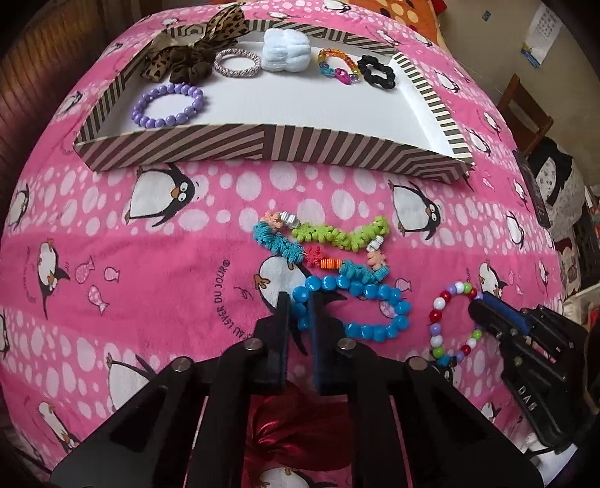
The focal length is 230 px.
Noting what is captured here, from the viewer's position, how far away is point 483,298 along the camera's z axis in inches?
5.72

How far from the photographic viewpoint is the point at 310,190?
15.2 cm

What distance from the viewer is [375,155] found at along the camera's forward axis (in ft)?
0.488

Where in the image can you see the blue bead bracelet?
[375, 291]

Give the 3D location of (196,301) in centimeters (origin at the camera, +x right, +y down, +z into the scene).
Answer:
(-5.6, 3.1, 11.8)

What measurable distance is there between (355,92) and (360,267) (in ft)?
0.627

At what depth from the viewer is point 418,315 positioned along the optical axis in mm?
138

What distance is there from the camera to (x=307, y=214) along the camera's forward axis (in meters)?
0.146

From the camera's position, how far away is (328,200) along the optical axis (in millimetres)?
152

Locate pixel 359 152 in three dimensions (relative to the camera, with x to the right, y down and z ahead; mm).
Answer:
(43, -64, 146)

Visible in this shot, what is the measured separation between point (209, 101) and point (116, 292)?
0.555 ft

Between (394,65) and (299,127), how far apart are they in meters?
0.258

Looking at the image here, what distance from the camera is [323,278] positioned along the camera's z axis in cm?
13.3

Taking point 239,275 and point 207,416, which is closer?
point 207,416

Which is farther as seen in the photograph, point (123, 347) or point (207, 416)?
point (123, 347)

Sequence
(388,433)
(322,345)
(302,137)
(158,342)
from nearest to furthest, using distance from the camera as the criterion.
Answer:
(388,433) < (322,345) < (158,342) < (302,137)

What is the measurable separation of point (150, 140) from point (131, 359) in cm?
13.4

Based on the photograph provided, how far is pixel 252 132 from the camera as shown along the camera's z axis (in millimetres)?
123
